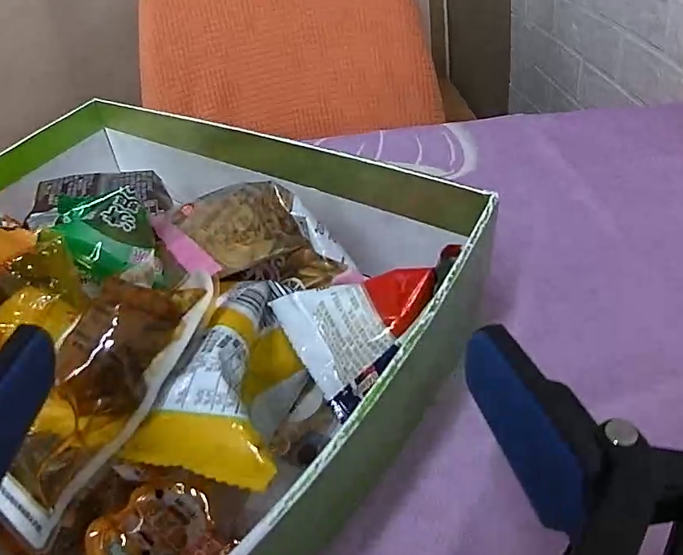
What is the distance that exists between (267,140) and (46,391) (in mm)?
160

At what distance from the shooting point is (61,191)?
0.744ft

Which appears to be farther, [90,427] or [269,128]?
[269,128]

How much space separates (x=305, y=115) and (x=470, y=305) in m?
0.44

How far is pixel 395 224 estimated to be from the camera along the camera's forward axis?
211 millimetres

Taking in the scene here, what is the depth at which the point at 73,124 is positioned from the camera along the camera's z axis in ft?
0.94

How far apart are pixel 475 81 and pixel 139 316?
977 mm

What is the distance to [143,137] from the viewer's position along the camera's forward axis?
282 mm

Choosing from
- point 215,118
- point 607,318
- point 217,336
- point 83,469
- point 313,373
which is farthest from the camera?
point 215,118

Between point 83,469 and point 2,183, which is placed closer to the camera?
point 83,469

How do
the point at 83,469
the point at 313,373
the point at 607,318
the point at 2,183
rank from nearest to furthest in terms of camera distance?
the point at 83,469, the point at 313,373, the point at 607,318, the point at 2,183

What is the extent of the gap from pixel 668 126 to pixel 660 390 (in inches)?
9.77

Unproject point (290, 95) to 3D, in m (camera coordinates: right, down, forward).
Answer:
(-0.057, -0.215, 0.552)

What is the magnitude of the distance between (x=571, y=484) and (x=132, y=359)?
0.11 m

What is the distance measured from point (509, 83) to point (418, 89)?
0.49m

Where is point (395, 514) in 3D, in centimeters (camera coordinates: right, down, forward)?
(2.2, 8.5, 16.1)

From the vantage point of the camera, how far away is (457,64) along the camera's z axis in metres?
0.92

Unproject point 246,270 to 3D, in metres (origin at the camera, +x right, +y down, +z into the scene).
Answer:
(-0.034, -0.002, 0.176)

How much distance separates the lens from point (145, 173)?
0.25m

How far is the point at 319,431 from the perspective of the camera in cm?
17.0

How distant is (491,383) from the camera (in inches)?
4.07

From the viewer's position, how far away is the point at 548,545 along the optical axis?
14.4 centimetres

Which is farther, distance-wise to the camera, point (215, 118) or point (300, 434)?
point (215, 118)
